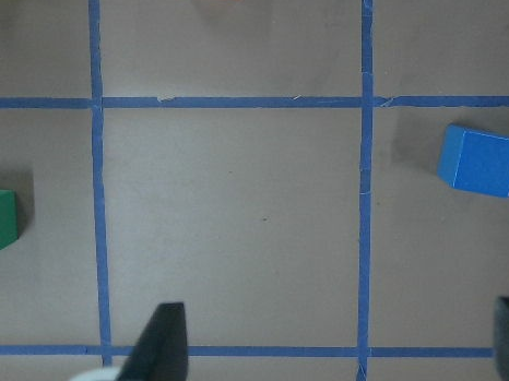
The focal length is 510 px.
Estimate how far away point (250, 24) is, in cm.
45.3
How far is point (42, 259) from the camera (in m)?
0.48
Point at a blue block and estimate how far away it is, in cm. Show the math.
Pixel: (480, 162)
Endpoints: (472, 192), (486, 132)
Apparent size = √((486 - 472)² + (192 - 132)²) = 62 px
Real size ≈ 5.0 cm
Distance from the camera = focal length × real size / apparent size = 510 × 5.0 / 62 = 41.1 cm
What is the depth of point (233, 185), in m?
0.47
